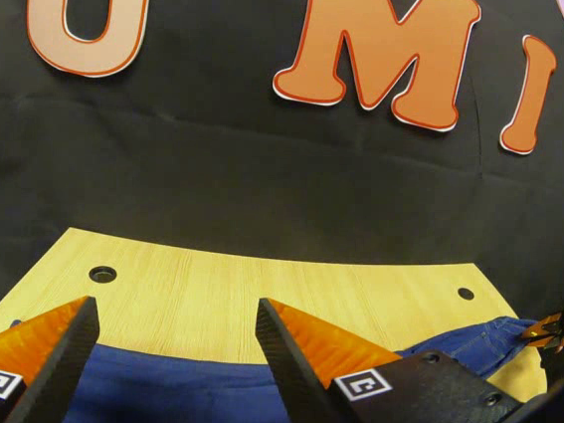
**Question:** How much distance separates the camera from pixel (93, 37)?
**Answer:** 38.0 centimeters.

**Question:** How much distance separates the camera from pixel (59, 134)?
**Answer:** 48.1 centimeters.

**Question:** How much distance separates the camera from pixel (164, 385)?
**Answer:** 36.4 centimeters.

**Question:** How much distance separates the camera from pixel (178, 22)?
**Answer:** 39.8 centimeters.

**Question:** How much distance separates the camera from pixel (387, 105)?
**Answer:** 53.2 centimeters.

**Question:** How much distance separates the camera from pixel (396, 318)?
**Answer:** 61.2 centimeters.

